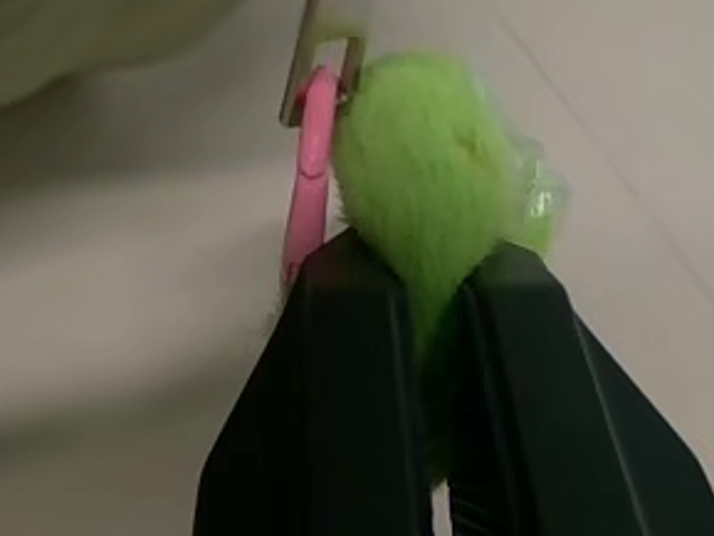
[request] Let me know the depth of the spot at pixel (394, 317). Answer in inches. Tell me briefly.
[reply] The spot at pixel (394, 317) is at a depth of 3.0 inches.
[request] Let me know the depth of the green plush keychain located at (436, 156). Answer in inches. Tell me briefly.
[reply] The green plush keychain located at (436, 156) is at a depth of 3.3 inches.
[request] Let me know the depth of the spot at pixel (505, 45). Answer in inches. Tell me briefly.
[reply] The spot at pixel (505, 45) is at a depth of 10.1 inches.
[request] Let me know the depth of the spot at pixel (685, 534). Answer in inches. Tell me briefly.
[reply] The spot at pixel (685, 534) is at a depth of 2.6 inches.
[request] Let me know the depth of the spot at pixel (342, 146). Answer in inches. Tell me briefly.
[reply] The spot at pixel (342, 146) is at a depth of 3.5 inches.
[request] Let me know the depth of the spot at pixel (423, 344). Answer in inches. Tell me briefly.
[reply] The spot at pixel (423, 344) is at a depth of 3.3 inches.
